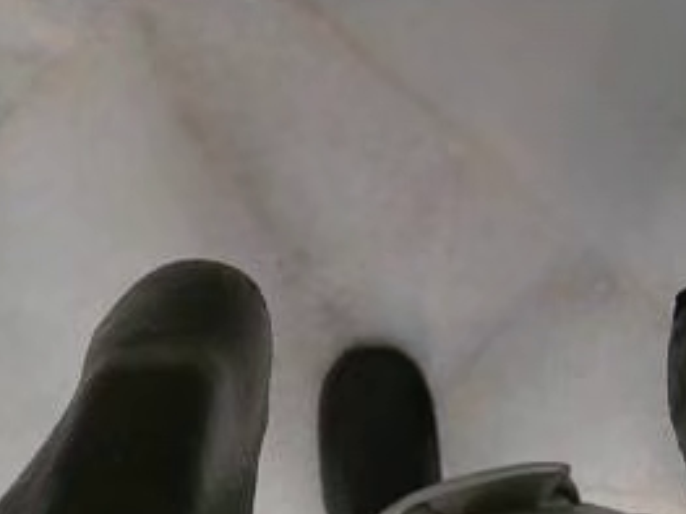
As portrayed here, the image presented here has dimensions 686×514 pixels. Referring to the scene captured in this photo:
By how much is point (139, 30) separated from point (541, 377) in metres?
0.33

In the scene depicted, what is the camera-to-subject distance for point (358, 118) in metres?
0.65

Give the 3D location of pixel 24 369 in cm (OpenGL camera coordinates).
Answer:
(-19.4, -6.8, -65.0)

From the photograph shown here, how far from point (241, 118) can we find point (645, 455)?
1.082ft

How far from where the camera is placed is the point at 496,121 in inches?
25.80

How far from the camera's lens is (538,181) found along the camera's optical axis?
2.156 feet

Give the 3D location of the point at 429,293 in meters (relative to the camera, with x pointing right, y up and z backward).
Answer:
(0.053, -0.022, -0.656)

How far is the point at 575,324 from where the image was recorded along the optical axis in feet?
2.17

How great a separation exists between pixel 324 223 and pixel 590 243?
16.8 centimetres

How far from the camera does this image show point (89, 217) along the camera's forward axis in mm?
649

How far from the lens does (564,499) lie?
0.34 meters

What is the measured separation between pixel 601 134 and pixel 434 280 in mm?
140

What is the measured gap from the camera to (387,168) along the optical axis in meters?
0.65

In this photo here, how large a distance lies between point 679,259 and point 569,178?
0.09 m

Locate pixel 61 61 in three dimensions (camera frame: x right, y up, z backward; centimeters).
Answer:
(-17.3, 12.1, -64.5)

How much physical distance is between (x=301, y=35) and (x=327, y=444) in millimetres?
252

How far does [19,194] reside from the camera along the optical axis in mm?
647

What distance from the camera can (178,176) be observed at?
0.65 m
